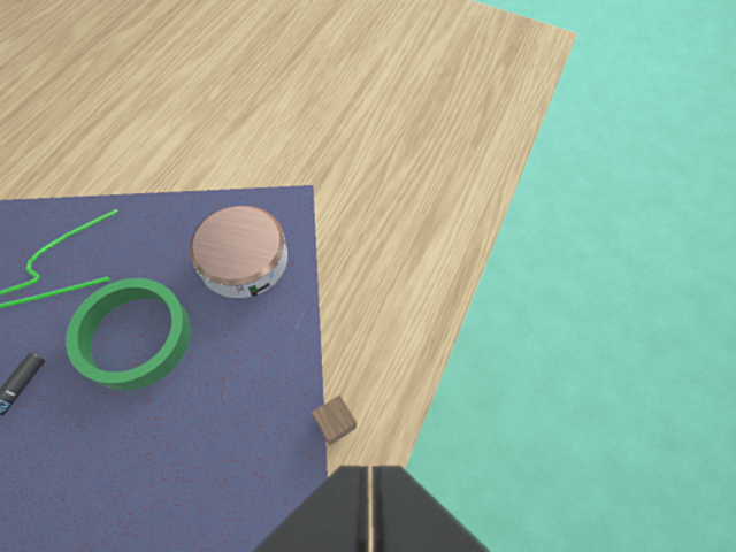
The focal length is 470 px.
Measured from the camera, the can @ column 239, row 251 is forty-two centimetres away.
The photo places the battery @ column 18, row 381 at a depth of thirty-eight centimetres.
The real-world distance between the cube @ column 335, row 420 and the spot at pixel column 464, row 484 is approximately sixty-seven centimetres.
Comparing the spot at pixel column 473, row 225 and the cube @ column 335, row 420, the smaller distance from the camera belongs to the cube @ column 335, row 420.
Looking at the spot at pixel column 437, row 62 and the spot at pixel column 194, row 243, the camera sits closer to the spot at pixel column 194, row 243.
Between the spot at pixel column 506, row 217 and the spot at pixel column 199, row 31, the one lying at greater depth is the spot at pixel column 506, row 217.
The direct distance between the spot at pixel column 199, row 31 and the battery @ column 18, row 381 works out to forty-seven centimetres.
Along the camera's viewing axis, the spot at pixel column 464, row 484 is ninety-three centimetres out.
